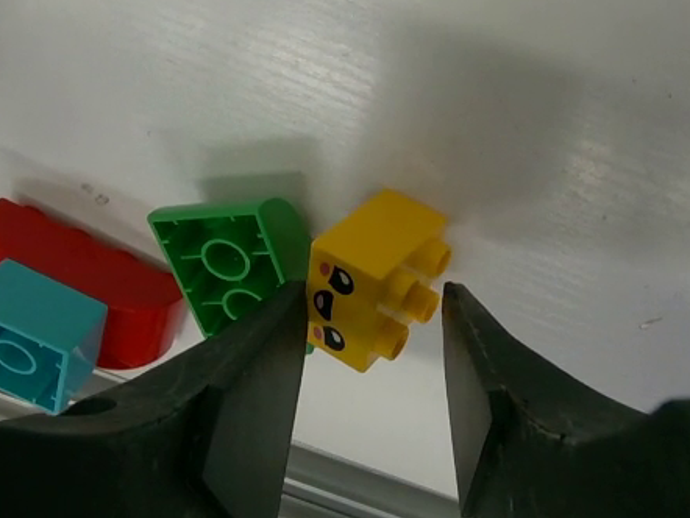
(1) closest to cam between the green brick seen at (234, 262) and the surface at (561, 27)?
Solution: surface at (561, 27)
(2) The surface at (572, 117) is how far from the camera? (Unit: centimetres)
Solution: 13.5
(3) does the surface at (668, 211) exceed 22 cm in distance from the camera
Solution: No.
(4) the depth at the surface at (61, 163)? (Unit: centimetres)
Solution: 18.3
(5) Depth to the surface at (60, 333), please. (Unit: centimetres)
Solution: 16.8
